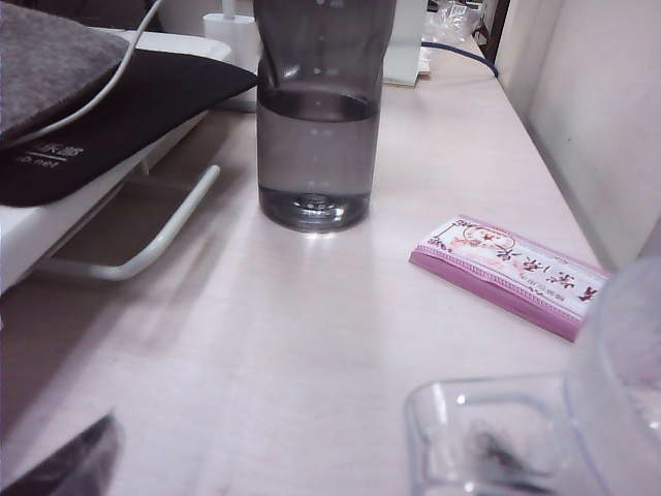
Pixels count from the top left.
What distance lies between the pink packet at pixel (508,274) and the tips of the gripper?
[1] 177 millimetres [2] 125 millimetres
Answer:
1
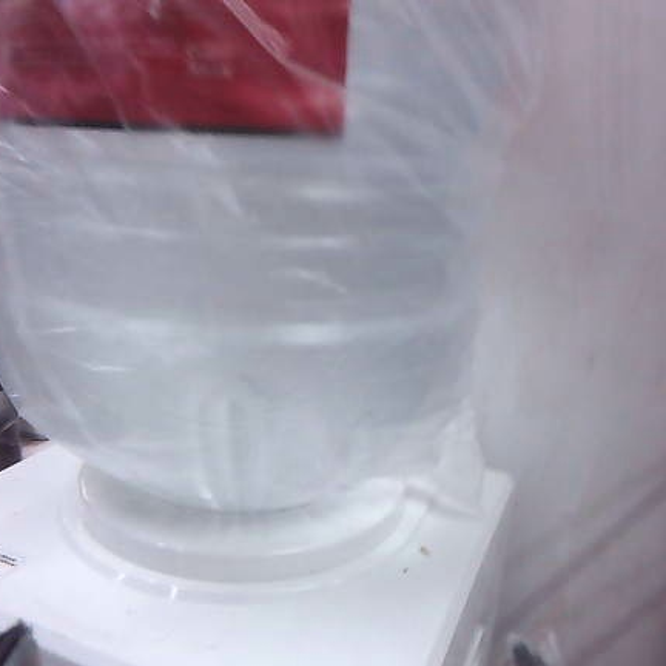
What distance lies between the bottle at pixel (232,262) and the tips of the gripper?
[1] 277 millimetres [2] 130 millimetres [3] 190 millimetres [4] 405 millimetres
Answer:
3
